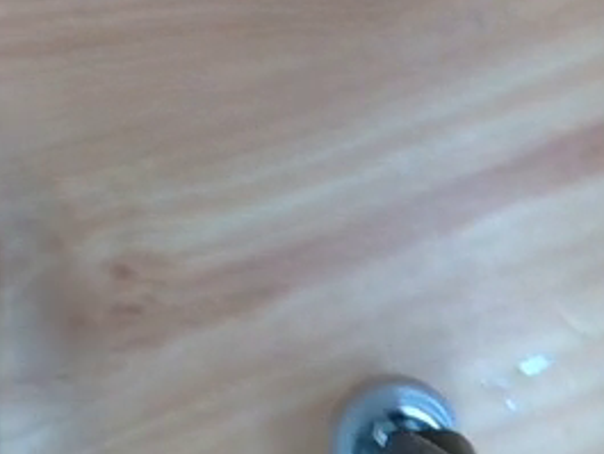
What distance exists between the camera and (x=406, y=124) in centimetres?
29.3

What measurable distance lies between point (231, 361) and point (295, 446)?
32 millimetres

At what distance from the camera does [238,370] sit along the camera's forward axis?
0.29m

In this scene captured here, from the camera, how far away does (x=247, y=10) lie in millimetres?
283

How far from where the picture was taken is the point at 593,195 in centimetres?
30.3

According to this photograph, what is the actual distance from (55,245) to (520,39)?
0.471 feet

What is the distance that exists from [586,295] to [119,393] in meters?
0.14

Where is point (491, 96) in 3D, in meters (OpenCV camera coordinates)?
(0.052, -0.036, 0.296)

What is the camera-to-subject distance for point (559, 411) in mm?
306

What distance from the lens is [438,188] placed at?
296 millimetres

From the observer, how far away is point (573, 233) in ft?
0.99

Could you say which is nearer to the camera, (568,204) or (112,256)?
(112,256)

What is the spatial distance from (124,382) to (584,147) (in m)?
0.15

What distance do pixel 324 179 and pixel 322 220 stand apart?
0.01 meters

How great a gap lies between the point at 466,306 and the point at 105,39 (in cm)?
12.9

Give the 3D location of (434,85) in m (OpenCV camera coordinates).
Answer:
(0.036, -0.039, 0.293)

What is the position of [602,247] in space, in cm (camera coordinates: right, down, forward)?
(8.6, 0.7, 30.5)

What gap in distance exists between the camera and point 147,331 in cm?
28.4

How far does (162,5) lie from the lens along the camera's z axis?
0.917ft
